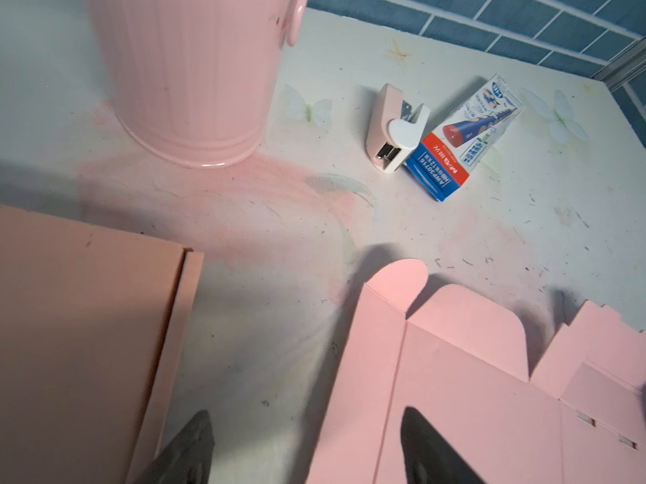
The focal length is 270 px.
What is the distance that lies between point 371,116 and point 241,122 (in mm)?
126

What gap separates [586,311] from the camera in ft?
0.77

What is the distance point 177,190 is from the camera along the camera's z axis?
0.16 meters

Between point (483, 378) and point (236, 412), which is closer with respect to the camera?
point (236, 412)

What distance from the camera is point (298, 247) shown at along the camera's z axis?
0.17m

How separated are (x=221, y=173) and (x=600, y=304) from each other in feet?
1.20

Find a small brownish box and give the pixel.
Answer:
(32, 335)

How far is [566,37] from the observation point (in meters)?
0.46

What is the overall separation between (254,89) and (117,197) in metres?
0.09

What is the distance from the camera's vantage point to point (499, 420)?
0.18 meters

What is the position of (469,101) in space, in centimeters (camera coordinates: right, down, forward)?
(14.2, -12.7, 28.9)

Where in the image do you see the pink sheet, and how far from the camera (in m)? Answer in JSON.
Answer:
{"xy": [472, 398], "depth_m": 0.184}

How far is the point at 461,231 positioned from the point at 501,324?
7.5 cm

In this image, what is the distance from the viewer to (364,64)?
0.27 m

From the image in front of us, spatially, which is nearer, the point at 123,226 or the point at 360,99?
the point at 123,226

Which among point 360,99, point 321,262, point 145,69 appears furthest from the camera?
point 360,99

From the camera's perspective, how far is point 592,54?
513mm

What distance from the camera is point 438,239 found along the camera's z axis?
0.23 m

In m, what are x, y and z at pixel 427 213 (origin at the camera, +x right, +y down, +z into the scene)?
(0.085, -0.020, 0.232)
